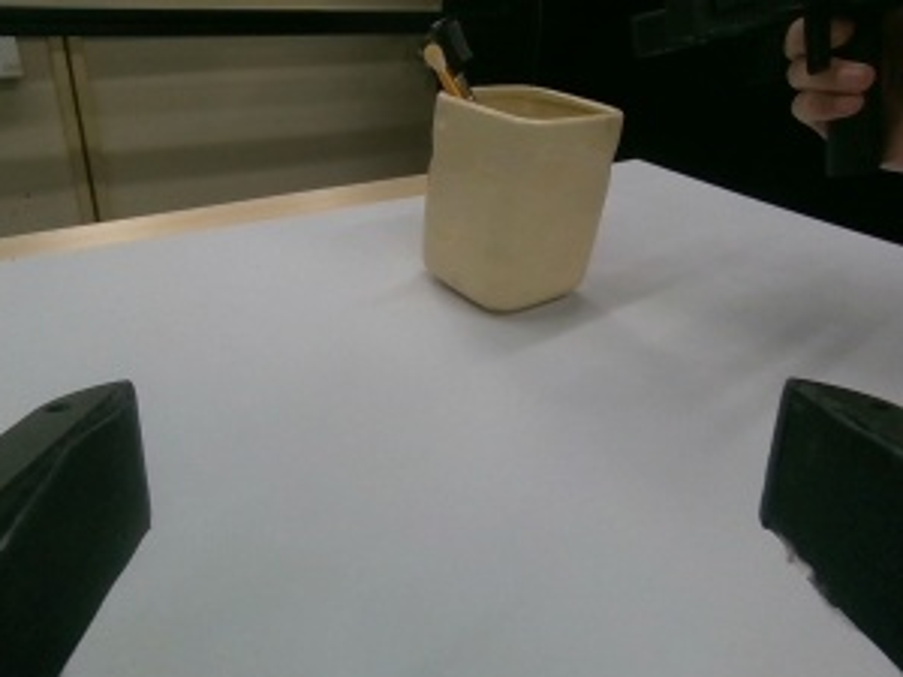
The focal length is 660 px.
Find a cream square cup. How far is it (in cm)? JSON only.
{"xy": [528, 139], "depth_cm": 31.8}
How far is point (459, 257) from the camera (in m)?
0.373
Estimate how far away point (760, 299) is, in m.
0.417
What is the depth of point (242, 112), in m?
1.551
